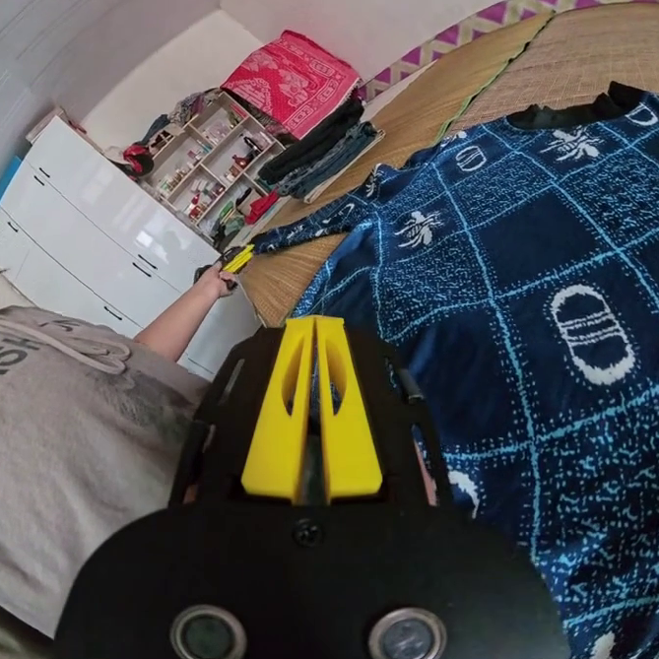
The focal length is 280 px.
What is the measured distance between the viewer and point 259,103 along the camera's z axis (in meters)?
2.600

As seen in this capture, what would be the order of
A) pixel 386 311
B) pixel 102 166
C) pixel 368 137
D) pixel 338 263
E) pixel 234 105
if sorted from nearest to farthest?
pixel 386 311 < pixel 338 263 < pixel 368 137 < pixel 102 166 < pixel 234 105

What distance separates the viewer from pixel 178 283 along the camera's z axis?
286.3 centimetres

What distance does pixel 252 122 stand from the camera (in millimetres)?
2951

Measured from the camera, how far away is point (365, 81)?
2.627m

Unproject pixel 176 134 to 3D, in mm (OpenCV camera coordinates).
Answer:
(-1888, -2426, 2617)

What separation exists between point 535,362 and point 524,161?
406mm

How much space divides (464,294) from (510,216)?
0.166 m

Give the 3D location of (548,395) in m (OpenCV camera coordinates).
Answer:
(0.189, 0.058, 0.193)

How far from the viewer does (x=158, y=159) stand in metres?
2.675

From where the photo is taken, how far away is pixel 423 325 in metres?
0.339

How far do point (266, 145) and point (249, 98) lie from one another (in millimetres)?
675

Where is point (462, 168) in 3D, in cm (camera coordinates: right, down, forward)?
(29.2, -34.3, 50.2)

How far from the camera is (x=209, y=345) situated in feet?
10.509

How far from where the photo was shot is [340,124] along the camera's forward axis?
3.226 feet

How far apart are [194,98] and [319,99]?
1.605 meters

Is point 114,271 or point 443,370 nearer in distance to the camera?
point 443,370

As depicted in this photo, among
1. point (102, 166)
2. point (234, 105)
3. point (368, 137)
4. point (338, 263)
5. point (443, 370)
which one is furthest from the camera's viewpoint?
point (234, 105)

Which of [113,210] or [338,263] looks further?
[113,210]

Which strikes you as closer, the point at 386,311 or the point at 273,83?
the point at 386,311

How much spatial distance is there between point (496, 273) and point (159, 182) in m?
3.997

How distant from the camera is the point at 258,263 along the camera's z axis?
114.5cm

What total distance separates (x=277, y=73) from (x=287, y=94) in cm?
33.6
